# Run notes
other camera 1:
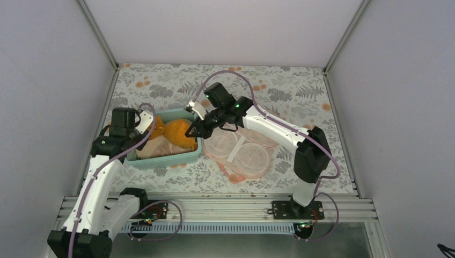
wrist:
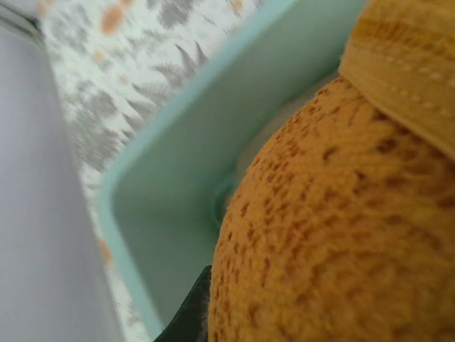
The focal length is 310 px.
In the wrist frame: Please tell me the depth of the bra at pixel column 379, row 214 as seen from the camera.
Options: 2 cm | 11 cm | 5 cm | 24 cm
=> 5 cm
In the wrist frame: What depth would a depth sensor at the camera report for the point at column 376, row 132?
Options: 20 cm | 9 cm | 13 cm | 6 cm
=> 6 cm
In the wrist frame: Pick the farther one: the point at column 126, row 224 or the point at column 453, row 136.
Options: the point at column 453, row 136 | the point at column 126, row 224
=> the point at column 126, row 224
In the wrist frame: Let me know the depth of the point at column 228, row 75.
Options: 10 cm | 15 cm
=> 15 cm
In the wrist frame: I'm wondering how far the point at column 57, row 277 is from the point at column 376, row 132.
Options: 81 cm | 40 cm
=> 40 cm
